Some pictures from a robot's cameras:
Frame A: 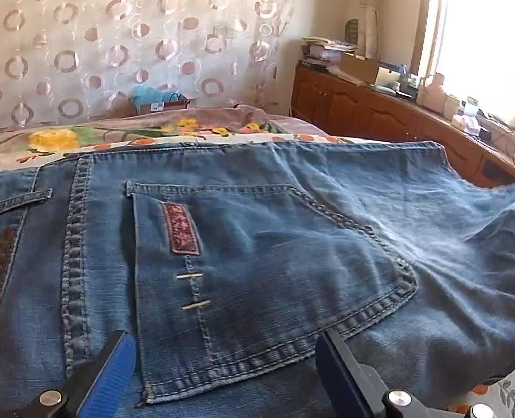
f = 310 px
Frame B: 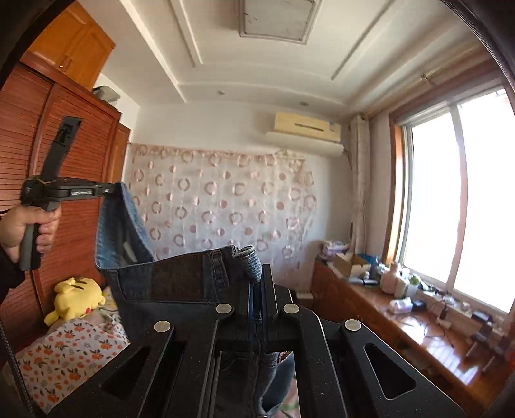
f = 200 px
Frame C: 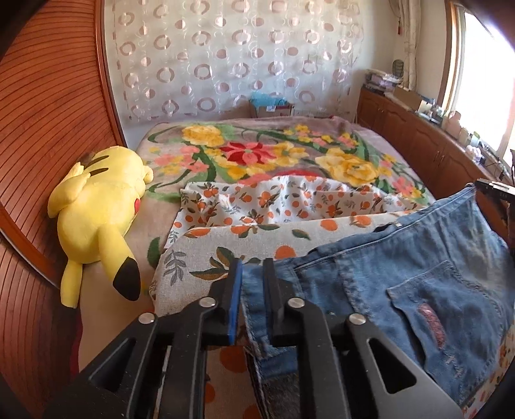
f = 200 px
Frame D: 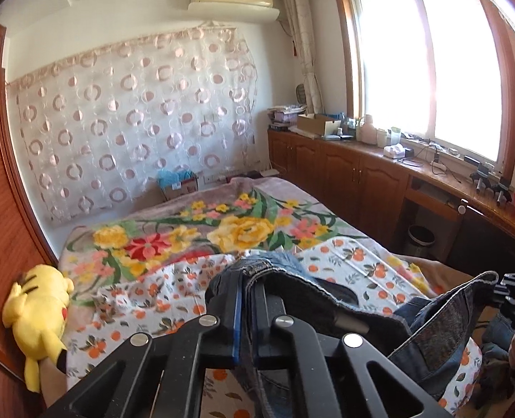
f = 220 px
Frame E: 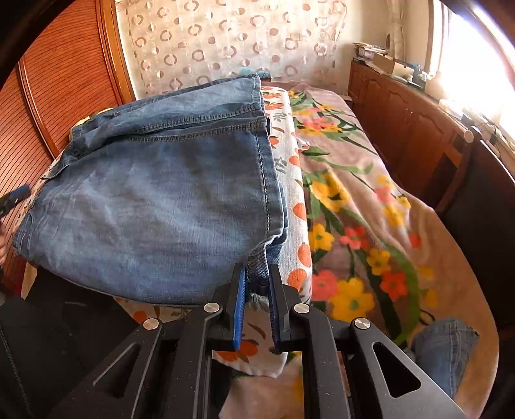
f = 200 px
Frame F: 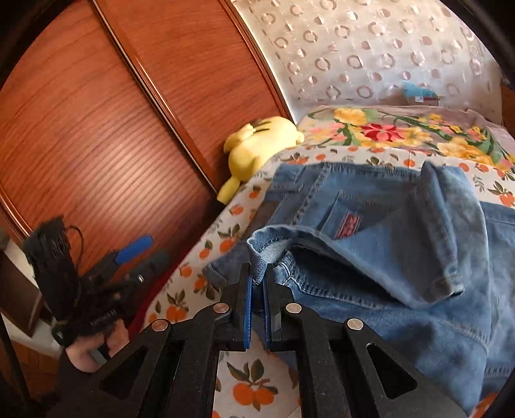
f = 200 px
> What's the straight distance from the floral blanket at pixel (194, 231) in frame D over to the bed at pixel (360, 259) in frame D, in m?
Just about 0.759m.
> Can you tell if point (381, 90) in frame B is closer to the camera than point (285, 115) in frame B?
Yes
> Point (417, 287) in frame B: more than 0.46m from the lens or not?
Yes
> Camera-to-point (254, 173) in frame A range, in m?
I'd estimate 0.260m.
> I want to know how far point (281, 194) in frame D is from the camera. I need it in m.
The depth is 1.283m.
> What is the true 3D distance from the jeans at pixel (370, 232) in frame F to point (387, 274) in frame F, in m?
My estimate is 0.045m.
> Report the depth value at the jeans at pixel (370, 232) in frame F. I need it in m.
That's 0.162m.
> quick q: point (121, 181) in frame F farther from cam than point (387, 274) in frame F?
Yes
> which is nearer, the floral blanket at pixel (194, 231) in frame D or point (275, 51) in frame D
The floral blanket at pixel (194, 231) in frame D is nearer.
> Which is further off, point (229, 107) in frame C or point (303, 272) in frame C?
It's point (229, 107) in frame C.
